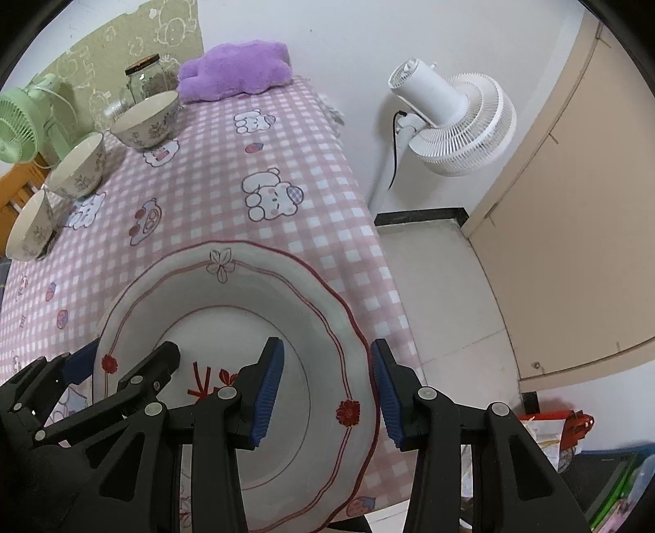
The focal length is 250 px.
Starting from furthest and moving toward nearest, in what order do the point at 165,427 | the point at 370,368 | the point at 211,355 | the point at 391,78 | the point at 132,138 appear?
the point at 391,78 → the point at 132,138 → the point at 211,355 → the point at 370,368 → the point at 165,427

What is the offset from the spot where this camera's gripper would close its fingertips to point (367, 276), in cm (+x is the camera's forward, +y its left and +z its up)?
(9.7, -3.6, 4.1)

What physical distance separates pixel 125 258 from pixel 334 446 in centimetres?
28.0

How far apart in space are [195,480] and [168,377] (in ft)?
0.284

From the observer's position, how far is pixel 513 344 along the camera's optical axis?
931mm

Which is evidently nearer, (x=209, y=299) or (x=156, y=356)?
(x=156, y=356)

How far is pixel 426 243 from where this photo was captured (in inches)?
44.51

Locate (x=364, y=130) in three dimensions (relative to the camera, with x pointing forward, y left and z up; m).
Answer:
(0.630, -0.113, 0.435)

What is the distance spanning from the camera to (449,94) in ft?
1.163

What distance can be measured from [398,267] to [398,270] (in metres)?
0.012

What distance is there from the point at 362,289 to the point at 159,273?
163 mm

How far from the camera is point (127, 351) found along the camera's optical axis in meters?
0.123

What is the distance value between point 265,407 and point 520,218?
44.08 inches

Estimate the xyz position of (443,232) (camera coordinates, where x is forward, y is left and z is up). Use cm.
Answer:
(116.6, -59.9, 24.9)

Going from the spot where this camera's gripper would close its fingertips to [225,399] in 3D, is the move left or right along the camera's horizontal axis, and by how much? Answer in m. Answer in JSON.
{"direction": "left", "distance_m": 0.035}

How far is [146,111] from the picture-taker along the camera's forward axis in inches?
10.90

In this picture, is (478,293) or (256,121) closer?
(256,121)

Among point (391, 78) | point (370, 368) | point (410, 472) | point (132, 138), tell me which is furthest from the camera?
point (391, 78)

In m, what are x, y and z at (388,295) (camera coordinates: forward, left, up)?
(0.219, -0.056, -0.012)

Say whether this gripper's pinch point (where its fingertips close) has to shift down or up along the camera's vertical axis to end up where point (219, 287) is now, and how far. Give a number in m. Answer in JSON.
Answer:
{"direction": "up", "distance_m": 0.033}

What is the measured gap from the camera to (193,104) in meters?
0.363

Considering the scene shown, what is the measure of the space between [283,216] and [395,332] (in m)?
0.155

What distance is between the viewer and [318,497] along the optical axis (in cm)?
8.5

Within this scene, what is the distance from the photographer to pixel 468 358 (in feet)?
3.024

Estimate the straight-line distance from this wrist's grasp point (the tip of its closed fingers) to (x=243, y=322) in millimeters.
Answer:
51

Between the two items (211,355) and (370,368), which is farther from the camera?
(211,355)

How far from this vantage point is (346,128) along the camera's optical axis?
2.021ft
